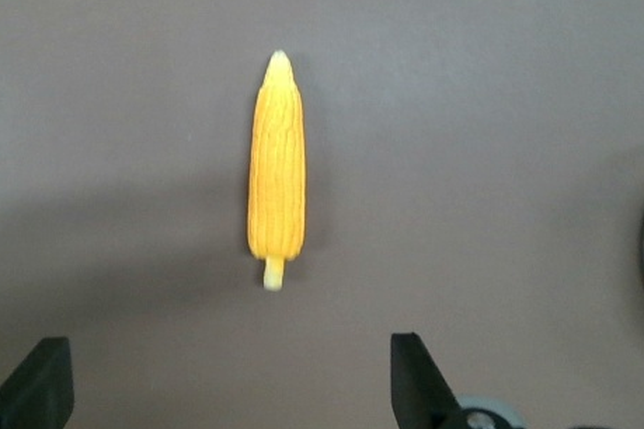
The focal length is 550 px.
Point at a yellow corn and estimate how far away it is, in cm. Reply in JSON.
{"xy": [275, 218], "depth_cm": 46.9}
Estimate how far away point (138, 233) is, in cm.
51.1
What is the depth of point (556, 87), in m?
0.487
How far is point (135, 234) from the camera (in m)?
0.511
